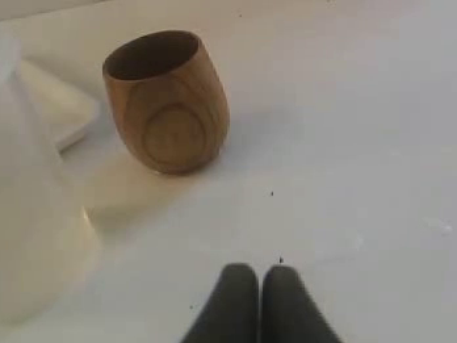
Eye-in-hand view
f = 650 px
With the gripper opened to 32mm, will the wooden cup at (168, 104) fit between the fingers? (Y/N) N
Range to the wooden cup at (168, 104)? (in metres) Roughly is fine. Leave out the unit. 0.43
